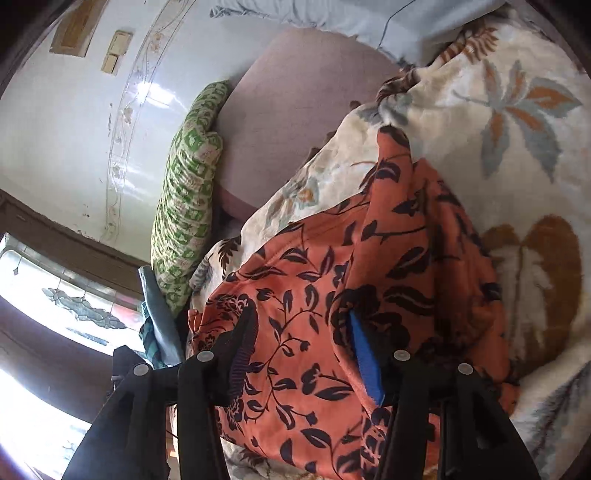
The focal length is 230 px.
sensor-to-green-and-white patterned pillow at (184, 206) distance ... 462 mm
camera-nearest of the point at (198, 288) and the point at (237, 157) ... The point at (237, 157)
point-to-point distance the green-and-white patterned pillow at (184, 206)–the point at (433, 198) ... 486 mm
